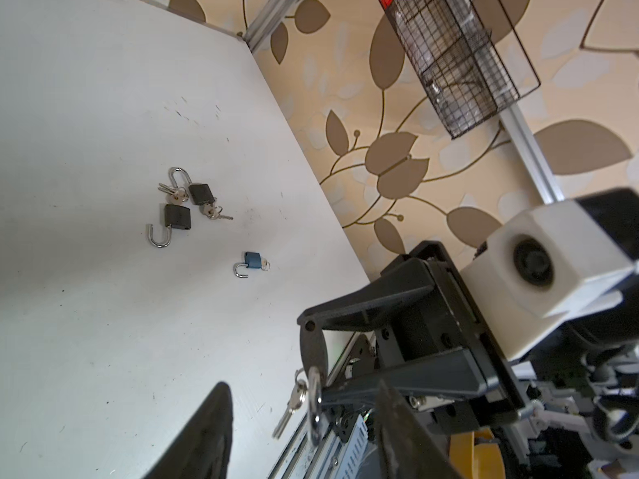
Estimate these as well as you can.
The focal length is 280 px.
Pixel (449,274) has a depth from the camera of 0.176 metres.
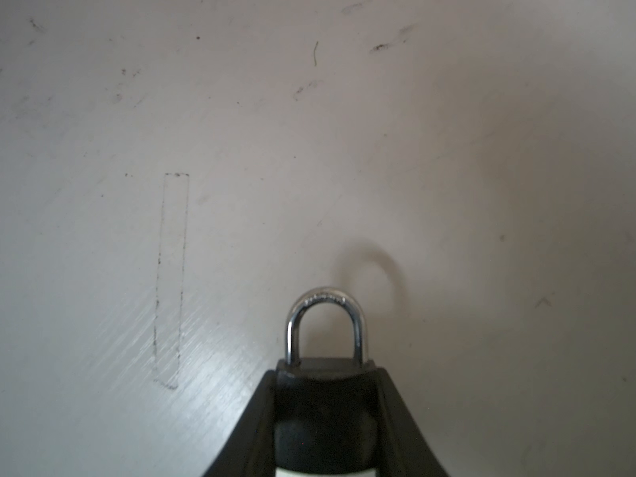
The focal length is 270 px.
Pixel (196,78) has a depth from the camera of 0.133 metres.
